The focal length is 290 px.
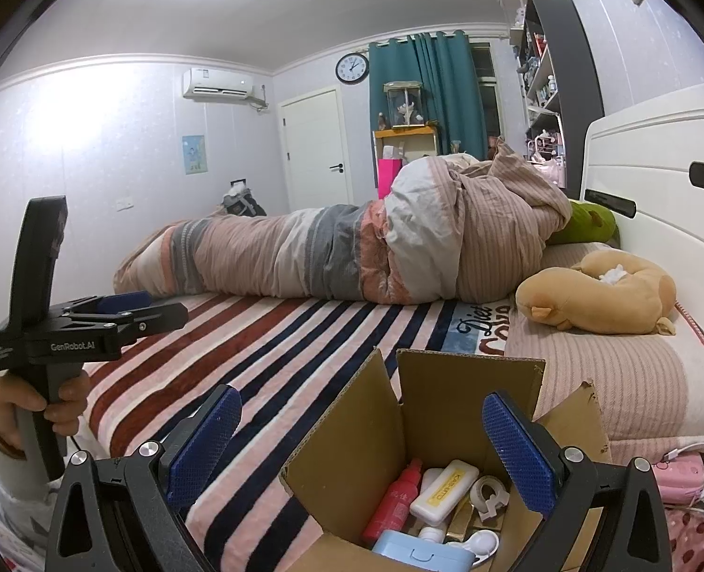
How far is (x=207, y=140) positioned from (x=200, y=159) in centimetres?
23.2

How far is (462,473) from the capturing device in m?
0.232

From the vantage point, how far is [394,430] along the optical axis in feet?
0.861

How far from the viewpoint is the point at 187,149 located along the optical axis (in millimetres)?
2226

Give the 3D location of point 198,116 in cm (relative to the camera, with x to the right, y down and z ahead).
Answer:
(-153.4, -172.1, 223.5)

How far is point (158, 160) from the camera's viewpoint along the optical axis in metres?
1.975

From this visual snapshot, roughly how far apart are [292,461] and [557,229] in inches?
28.73

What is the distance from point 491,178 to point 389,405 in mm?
578

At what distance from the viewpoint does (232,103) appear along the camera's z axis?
8.389 feet

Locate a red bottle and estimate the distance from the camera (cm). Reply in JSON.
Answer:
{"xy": [393, 499], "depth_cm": 22.6}

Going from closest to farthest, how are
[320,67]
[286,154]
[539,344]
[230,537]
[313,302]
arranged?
[230,537], [539,344], [313,302], [320,67], [286,154]

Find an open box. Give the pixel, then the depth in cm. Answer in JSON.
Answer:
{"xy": [435, 410], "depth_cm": 24.6}

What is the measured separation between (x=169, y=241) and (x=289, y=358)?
666 mm

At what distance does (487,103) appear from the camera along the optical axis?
225.8 cm

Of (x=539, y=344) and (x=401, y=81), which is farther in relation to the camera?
(x=401, y=81)

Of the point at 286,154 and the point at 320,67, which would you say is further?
the point at 286,154

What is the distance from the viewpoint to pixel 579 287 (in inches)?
13.97

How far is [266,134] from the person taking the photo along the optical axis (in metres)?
3.092

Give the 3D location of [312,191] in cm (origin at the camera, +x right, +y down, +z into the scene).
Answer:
(-49.4, -118.1, 344.6)
